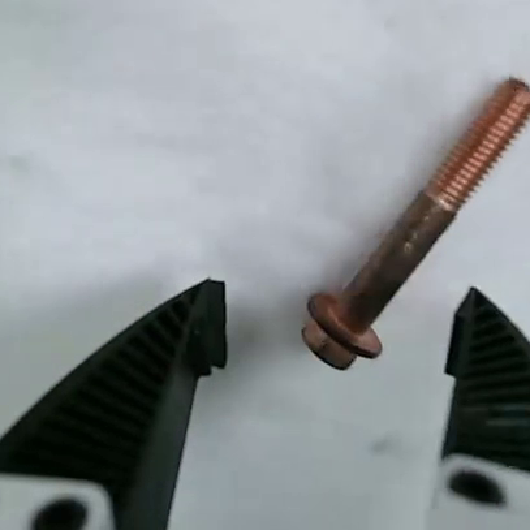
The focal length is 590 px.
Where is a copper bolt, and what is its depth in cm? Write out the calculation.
Pixel: (421, 218)
Endpoints: (323, 359), (502, 80)
Apparent size = sqrt((502 - 323)^2 + (359 - 80)^2) = 331 px
Actual size ≈ 7.6 cm
Distance from the camera = focal length * actual size / apparent size = 590 * 7.6 / 331 = 13.5 cm
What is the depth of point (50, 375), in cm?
15.5
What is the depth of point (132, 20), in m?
0.118
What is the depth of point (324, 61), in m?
0.125
